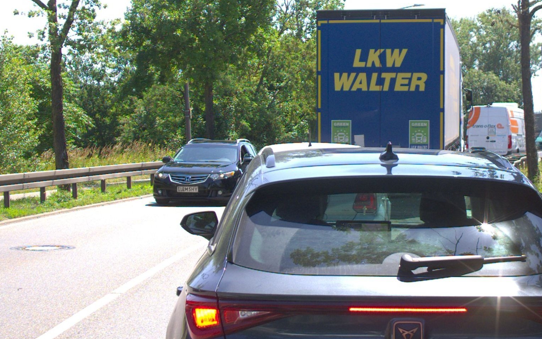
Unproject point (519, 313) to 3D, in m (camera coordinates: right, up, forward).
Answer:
(0.79, -0.46, 3.90)

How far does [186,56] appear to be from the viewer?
41.0 meters

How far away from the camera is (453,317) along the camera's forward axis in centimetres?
388

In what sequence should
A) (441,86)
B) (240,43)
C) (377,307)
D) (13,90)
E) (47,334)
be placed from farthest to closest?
(240,43), (13,90), (441,86), (47,334), (377,307)

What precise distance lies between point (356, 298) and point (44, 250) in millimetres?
12150

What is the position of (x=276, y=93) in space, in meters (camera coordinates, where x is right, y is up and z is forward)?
(0.27, 3.60, 58.02)

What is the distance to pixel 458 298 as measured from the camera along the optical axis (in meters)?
3.97

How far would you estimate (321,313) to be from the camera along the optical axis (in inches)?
156

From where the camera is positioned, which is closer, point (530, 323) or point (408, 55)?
point (530, 323)

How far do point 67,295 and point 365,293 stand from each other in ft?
26.4

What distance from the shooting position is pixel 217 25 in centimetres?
3843

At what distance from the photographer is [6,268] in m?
13.8

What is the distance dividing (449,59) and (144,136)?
32589mm

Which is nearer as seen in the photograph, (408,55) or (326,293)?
(326,293)

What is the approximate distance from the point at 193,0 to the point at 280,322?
114 ft

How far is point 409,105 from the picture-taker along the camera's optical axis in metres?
24.0

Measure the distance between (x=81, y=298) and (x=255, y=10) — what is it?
2946 cm

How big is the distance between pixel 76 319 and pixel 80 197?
15429 millimetres

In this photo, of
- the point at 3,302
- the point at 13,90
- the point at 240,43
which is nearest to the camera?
the point at 3,302

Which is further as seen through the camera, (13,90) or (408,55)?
(13,90)

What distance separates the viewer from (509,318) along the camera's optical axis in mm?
3909

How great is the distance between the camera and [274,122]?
180ft

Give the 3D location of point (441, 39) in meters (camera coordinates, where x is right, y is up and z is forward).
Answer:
(3.33, 2.53, 23.83)
